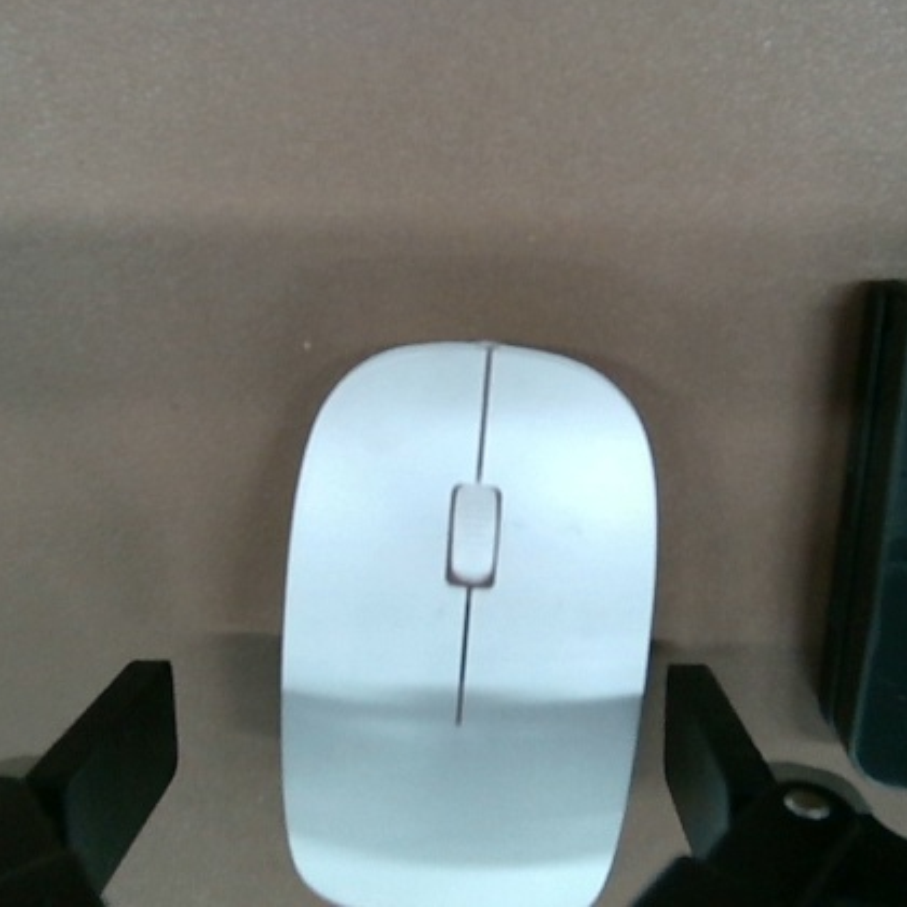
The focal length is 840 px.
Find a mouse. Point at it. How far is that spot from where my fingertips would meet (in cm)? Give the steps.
Where the fingertips would meet: at (420, 714), depth ≈ 16.4 cm
Mouse: at (474, 530), depth ≈ 12.3 cm
Forward = object depth − fingertip depth = 12.3 − 16.4 = -4.1 cm
Right of the fingertips ≈ 1.0 cm
Down from the fingertips ≈ -4.3 cm
Straight-line distance = √(forward² + right² + down²) = √((-4.1)² + 1.0² + (-4.3)²) = 6.0 cm
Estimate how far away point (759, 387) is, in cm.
13.7
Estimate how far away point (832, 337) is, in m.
0.135
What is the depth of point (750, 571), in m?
0.146
